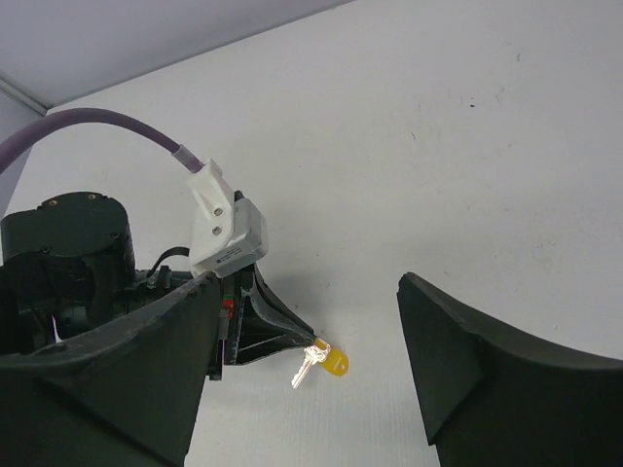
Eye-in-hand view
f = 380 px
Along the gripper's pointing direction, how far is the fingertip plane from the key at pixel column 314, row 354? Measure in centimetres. 6.8 cm
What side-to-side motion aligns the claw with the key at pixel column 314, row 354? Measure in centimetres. Right: 0.3 cm
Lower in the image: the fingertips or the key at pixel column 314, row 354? The key at pixel column 314, row 354
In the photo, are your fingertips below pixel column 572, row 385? No
